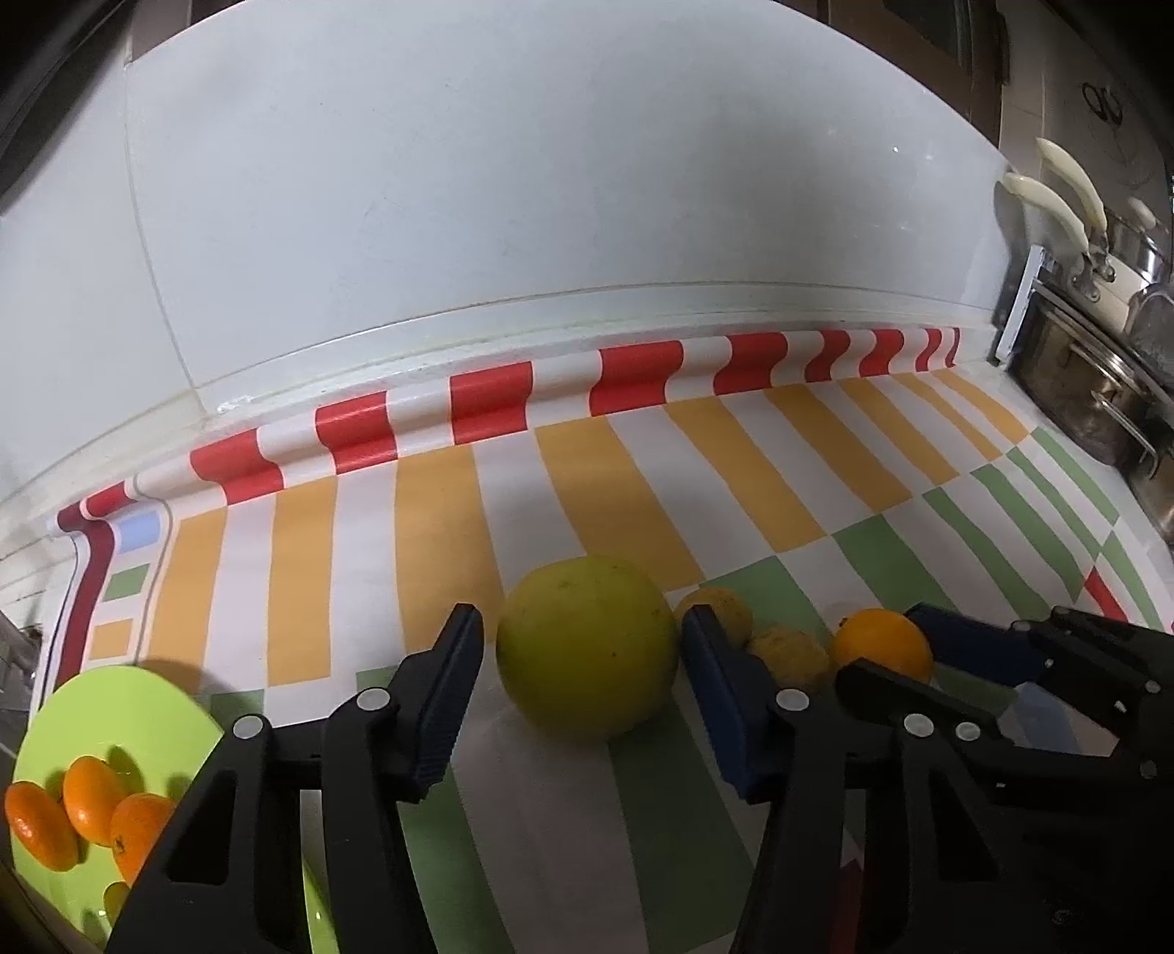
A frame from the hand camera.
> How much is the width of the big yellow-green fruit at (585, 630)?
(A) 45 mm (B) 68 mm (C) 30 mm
(A)
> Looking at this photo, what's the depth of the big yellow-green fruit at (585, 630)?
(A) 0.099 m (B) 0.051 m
(A)
